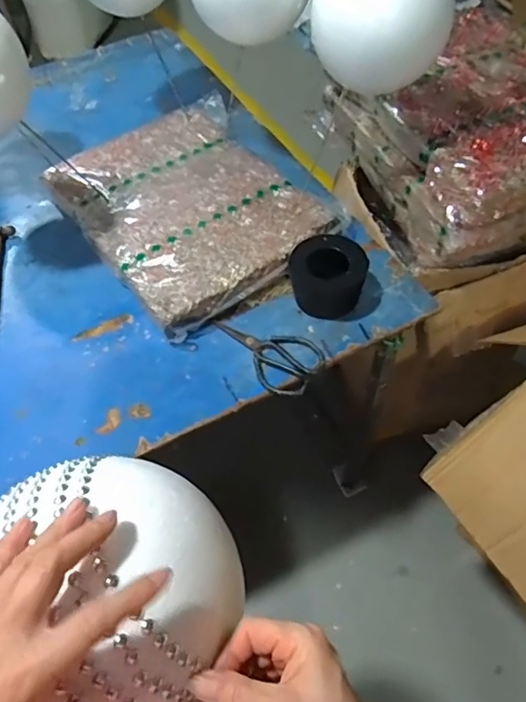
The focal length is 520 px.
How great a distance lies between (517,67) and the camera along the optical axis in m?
0.994

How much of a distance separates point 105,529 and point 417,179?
0.819 meters

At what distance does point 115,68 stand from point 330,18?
2.982 feet

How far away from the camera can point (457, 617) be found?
4.007ft

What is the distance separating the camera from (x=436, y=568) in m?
1.265

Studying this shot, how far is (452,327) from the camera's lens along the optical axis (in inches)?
39.63

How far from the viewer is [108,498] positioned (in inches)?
12.60

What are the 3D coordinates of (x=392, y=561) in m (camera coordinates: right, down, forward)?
(0.324, 0.526, 1.298)

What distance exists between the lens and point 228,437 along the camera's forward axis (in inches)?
56.50

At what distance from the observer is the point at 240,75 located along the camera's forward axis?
2.396 meters

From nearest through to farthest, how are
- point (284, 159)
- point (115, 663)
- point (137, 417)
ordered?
point (115, 663)
point (137, 417)
point (284, 159)

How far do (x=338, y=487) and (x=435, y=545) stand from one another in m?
0.274

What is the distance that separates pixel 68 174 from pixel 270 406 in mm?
773

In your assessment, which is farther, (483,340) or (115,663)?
(483,340)

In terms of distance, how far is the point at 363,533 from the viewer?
1.334 metres

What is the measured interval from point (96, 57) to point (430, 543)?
5.318ft

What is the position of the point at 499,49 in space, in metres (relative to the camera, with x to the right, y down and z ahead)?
(0.473, -0.603, 1.041)

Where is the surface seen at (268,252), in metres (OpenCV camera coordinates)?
(0.009, -0.160, 0.842)

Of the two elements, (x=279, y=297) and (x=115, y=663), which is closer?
(x=115, y=663)

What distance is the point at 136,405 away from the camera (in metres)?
0.748

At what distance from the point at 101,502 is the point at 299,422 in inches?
45.13

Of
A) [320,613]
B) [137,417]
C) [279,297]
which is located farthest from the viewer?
[320,613]

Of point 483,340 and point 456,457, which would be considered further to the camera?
point 483,340
